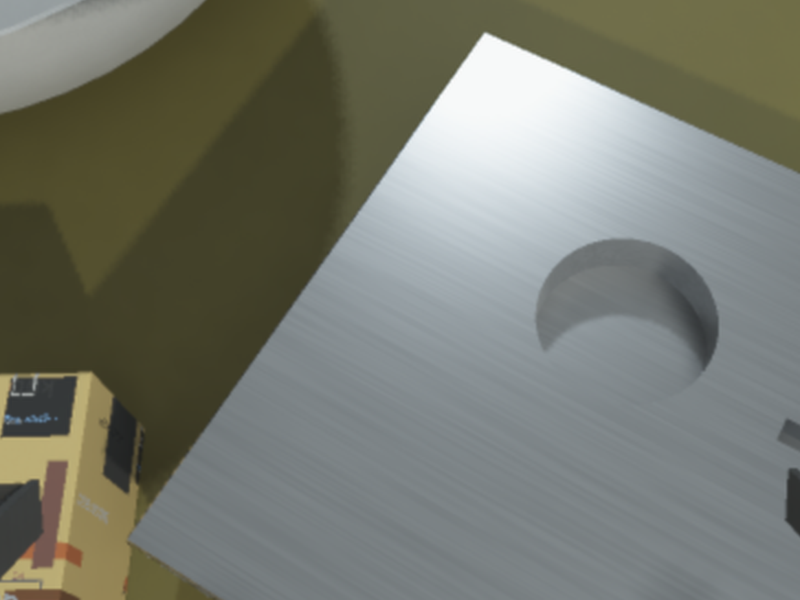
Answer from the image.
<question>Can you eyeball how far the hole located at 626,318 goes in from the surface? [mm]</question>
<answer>12</answer>
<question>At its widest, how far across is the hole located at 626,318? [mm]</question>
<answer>36</answer>
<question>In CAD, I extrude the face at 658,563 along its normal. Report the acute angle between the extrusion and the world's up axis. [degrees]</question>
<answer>0</answer>
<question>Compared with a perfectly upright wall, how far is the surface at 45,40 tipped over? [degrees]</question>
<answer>9</answer>
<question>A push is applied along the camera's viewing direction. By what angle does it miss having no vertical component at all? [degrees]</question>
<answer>64</answer>
